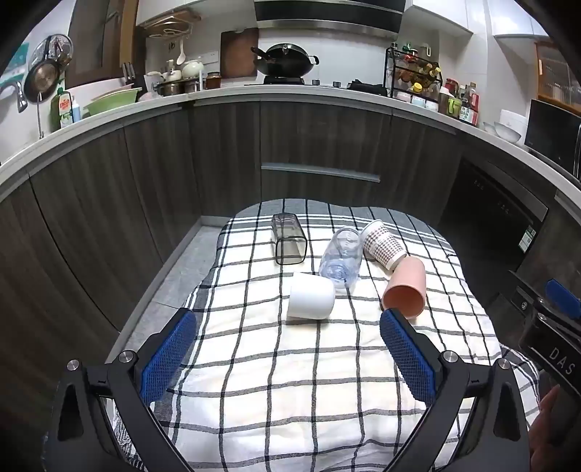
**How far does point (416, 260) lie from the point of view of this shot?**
around 36.5 centimeters

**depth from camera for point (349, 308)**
around 35.4 centimeters

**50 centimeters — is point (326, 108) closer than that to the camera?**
no

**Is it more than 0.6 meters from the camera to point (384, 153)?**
yes

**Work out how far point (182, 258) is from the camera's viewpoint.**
around 112.9 centimeters

